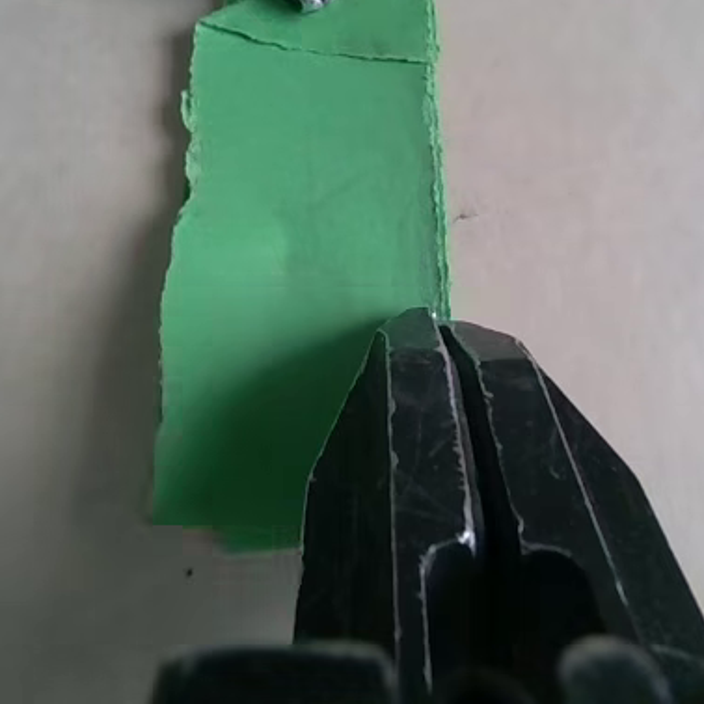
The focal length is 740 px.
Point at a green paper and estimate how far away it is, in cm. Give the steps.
Location: (310, 228)
Endpoints: (191, 181), (443, 210)
Size in pixels = √((443 - 191)² + (210 - 181)²) = 254 px
Real size ≈ 3.9 cm
Distance from the camera = focal length × real size / size in pixels = 740 × 3.9 / 254 = 11.4 cm
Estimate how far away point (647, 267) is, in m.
0.118
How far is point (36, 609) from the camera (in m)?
0.088
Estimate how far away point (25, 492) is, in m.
0.093
